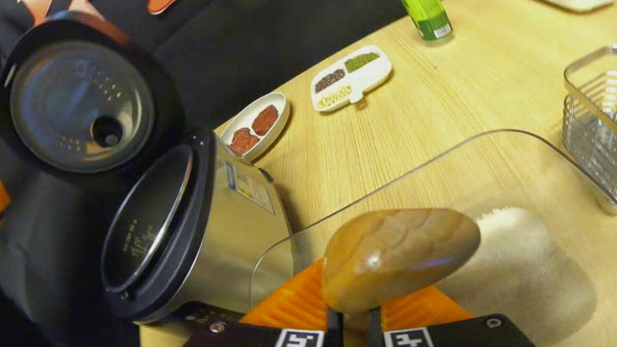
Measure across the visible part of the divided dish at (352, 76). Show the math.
Physical size: about 16.4 cm
Edges: (311, 103), (388, 58)
Size in pixels = sqrt((388 - 311)^2 + (103 - 58)^2) = 89 px
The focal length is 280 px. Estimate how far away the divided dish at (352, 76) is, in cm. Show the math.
Distance from the camera = focal length * physical size / size in pixels = 280 * 16.4 / 89 = 51.6 cm
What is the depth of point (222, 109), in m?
0.735
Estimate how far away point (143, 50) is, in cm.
21.9
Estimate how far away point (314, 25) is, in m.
0.608
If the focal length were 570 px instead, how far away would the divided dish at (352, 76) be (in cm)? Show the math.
Distance from the camera = focal length * physical size / size in pixels = 570 * 16.4 / 89 = 105.0 cm
